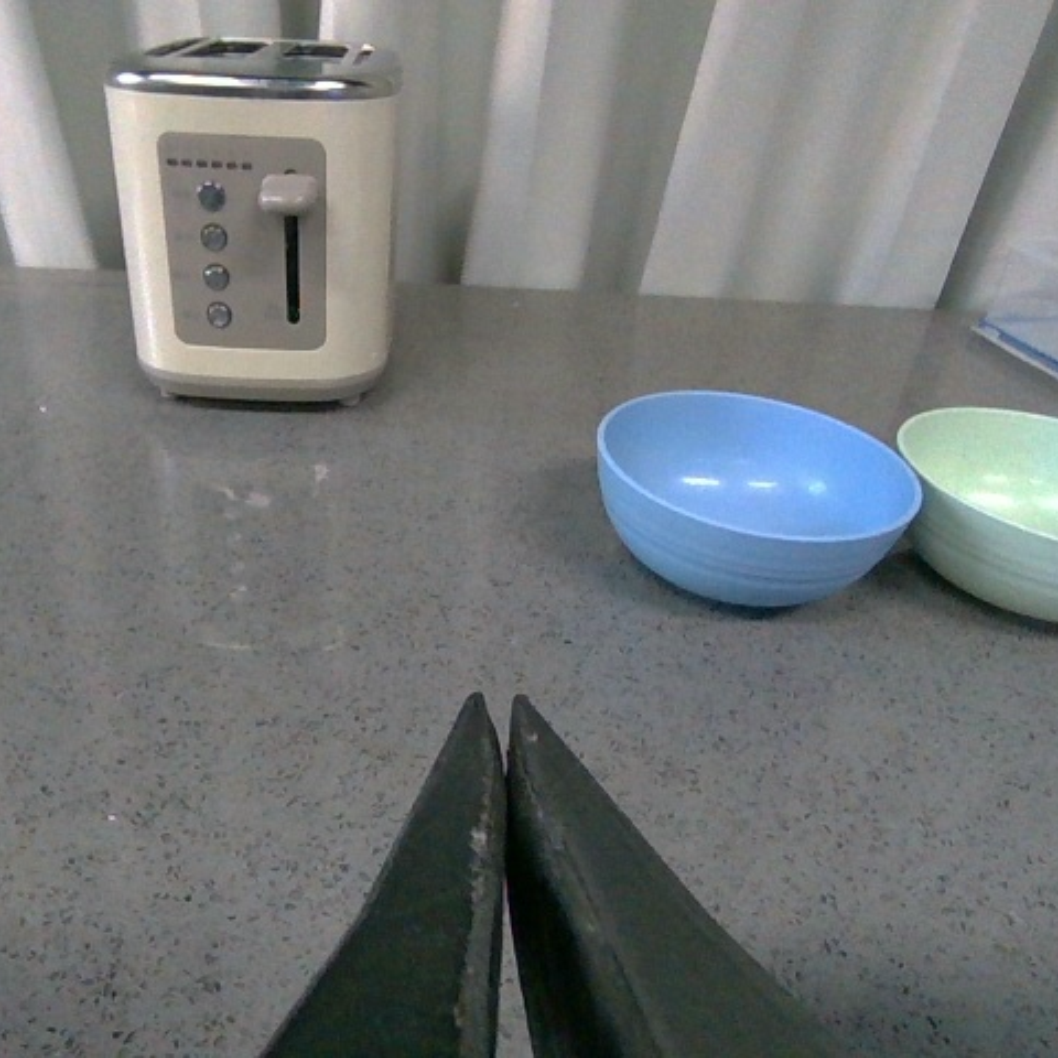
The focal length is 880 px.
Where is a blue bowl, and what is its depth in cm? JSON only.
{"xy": [752, 501], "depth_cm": 42.7}
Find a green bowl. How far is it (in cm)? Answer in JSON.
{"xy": [988, 530], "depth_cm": 34.8}
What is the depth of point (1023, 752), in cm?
31.3
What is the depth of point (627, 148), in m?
0.724
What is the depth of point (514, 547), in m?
0.411
